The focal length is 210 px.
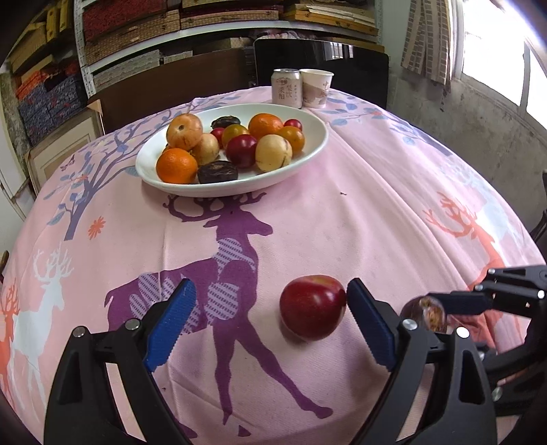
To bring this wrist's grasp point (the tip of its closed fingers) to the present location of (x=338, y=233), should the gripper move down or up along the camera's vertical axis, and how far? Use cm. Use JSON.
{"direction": "up", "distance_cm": 2.8}

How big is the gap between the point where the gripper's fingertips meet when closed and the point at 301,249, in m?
0.048

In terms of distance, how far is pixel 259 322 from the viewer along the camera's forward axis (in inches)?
5.11

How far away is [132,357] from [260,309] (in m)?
0.096

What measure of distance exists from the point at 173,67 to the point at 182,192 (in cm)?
105.7

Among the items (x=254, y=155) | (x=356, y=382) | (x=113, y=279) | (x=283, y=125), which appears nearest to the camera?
(x=356, y=382)

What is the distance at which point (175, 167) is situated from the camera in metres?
0.183

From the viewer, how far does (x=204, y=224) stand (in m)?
0.188

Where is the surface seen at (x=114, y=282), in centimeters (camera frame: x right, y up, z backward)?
(-14.2, -5.1, -14.7)

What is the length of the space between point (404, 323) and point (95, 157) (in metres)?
0.539

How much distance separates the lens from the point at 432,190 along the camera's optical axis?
0.207 m

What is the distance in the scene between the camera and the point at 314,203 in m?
0.203

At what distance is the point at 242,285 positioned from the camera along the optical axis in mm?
149

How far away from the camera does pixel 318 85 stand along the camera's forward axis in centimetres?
35.9

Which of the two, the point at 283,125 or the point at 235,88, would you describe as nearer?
the point at 283,125

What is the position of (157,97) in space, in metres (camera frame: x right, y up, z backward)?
(-0.590, 0.665, -0.829)

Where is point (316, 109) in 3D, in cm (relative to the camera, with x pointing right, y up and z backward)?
(9.8, 24.5, -38.9)

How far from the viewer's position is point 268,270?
0.157 meters

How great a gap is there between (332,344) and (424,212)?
17.2 cm

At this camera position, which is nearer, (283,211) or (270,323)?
(270,323)

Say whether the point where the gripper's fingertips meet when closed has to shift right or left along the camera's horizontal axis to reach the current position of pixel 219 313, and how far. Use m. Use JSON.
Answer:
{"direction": "left", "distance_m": 0.035}

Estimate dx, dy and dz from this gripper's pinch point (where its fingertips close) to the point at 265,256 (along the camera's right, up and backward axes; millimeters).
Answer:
(-3, 10, -34)

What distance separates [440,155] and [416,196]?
0.167m

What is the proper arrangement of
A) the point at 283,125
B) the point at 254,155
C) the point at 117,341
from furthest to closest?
the point at 283,125, the point at 254,155, the point at 117,341

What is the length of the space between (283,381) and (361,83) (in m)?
1.521

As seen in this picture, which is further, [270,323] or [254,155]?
[254,155]

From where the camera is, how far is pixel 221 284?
0.150 meters
